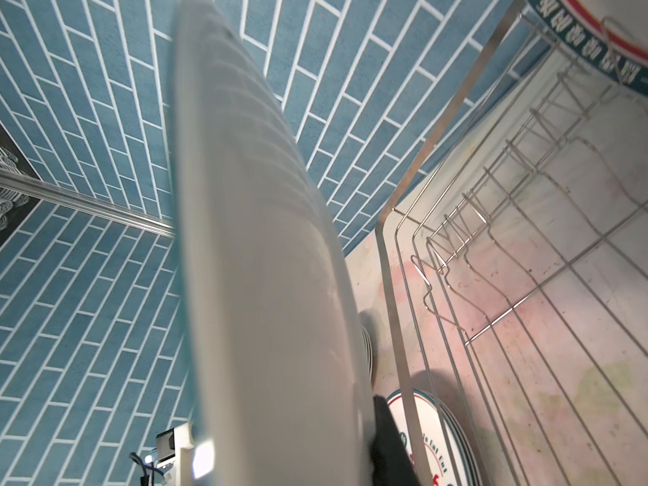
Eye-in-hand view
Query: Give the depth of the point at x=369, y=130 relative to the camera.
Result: 0.519 m
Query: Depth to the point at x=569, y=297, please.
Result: 0.228 m
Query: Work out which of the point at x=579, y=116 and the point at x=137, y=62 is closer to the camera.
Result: the point at x=579, y=116
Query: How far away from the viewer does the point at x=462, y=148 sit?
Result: 0.453 m
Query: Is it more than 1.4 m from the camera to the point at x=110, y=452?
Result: no
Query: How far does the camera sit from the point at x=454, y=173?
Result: 0.451 m
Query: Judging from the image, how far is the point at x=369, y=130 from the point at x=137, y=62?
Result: 0.403 m
